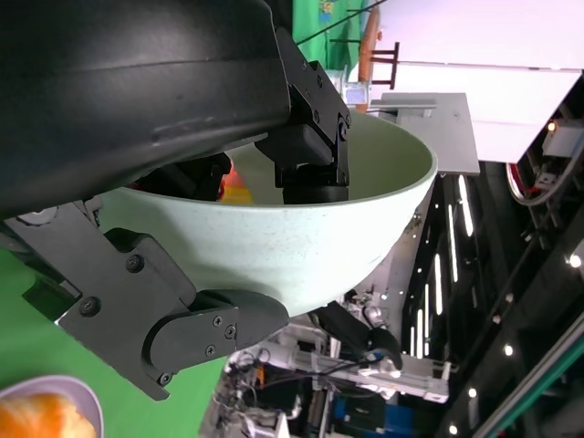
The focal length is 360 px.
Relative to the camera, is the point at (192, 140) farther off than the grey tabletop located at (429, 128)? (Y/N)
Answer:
N
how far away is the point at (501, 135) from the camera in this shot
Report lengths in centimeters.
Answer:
204.2cm
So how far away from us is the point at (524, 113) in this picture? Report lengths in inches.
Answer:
74.7in
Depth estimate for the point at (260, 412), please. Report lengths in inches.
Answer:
112.0in
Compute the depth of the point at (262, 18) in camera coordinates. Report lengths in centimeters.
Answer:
8.9cm
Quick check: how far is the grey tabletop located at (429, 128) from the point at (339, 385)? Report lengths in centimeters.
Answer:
211.8cm
